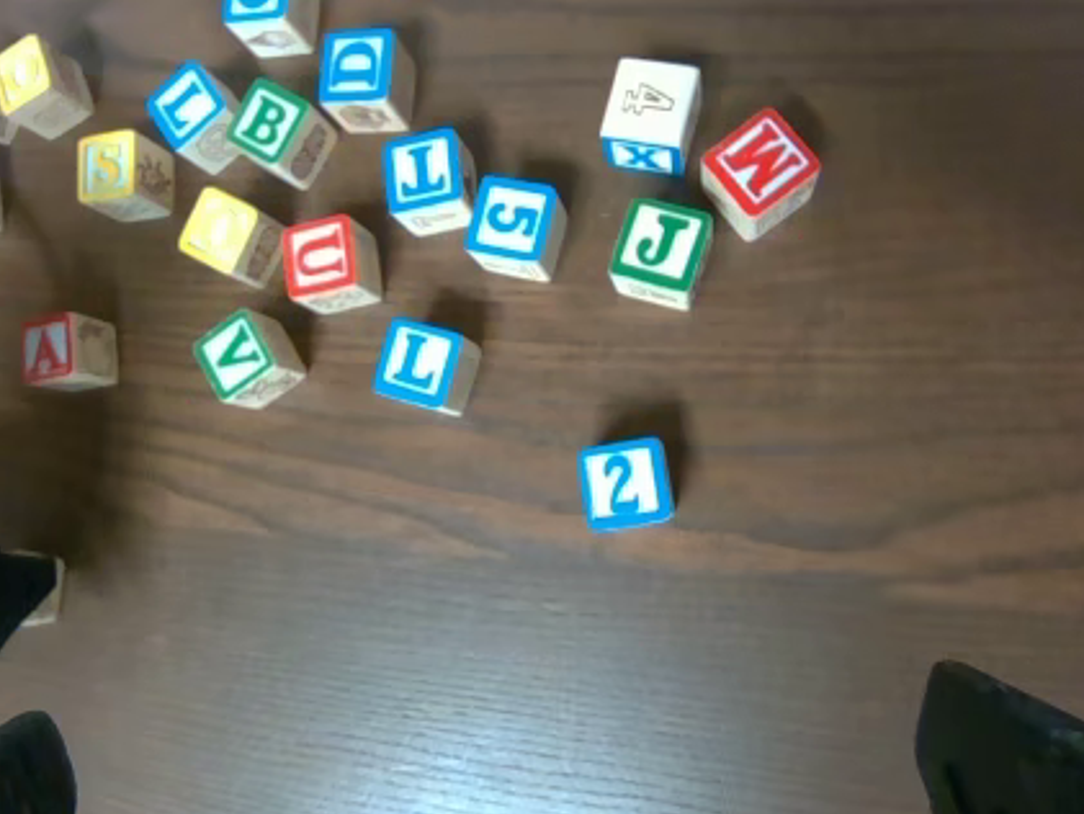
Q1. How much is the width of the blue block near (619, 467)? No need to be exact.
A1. 3 cm

